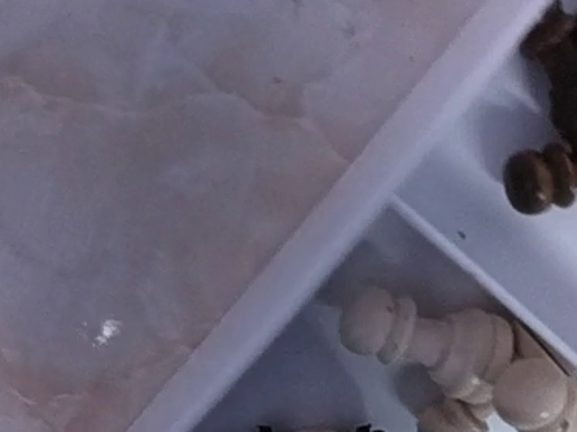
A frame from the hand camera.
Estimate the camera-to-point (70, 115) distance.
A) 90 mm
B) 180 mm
A
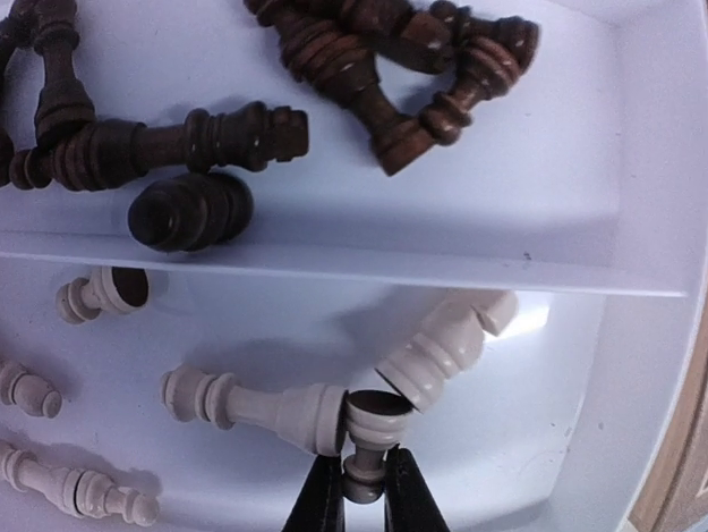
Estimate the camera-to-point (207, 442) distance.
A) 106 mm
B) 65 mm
A
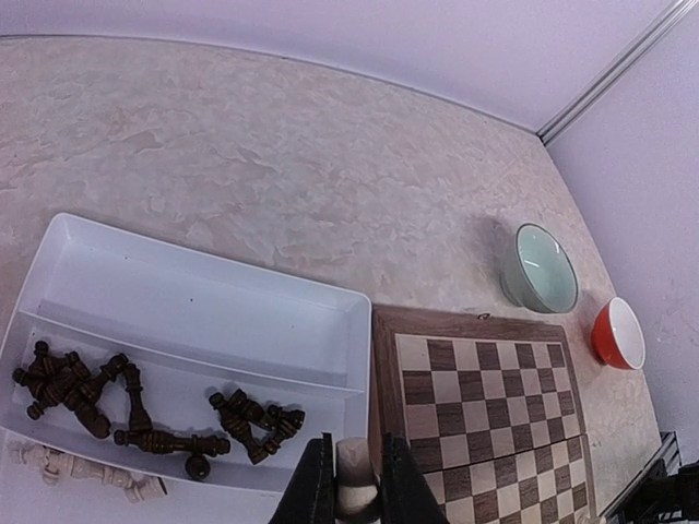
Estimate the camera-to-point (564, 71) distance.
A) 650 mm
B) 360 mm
A
